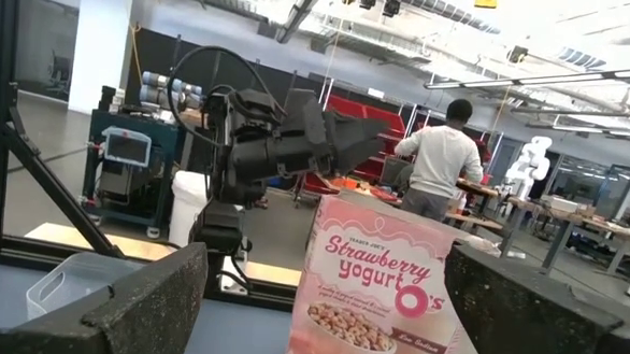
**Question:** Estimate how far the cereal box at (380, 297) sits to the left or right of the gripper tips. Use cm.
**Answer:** 10.1 cm right

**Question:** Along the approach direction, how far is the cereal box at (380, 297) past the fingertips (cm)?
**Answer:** 26.2 cm

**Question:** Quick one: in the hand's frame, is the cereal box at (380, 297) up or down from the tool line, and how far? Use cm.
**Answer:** 21.4 cm down

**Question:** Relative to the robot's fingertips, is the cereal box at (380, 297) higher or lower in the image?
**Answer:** lower

